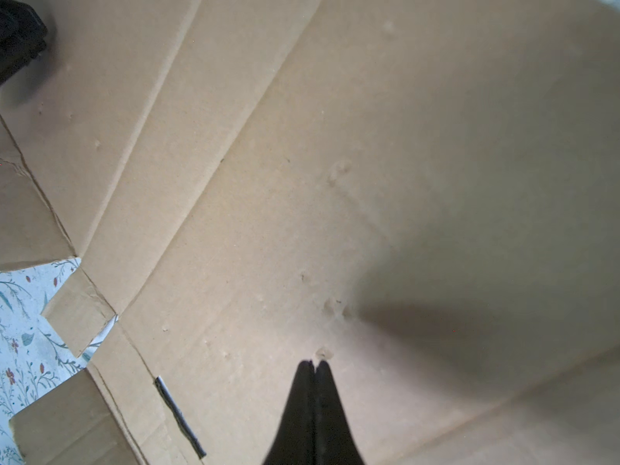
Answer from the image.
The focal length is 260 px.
Input: Is pixel (597, 238) further away from the camera than pixel (137, 408)? True or false?
Output: false
Input: At what distance from the camera does pixel (235, 329) appear? (Unit: cm) Round it. Say it as you would aloud.
Output: fifteen centimetres
Input: Distance of pixel (606, 25) from the lens? (Unit: cm) Round it. Say it as you would aloud.
Output: seven centimetres
Input: Measure the straight-line distance from pixel (557, 336) to pixel (606, 25). (Unit: cm) Round it. Say it as you would aloud.
Output: nine centimetres
Input: I'm wondering how far pixel (537, 97) is from pixel (597, 238). (Unit: cm) Round it. Say it as you would aloud.
Output: five centimetres
Input: Less than 12 centimetres between the lens and pixel (537, 97)? True or false?
Output: true
Input: So how far away from us is pixel (501, 192) in this picture? (Unit: cm) Round it. Say it as you would aloud.
Output: nine centimetres
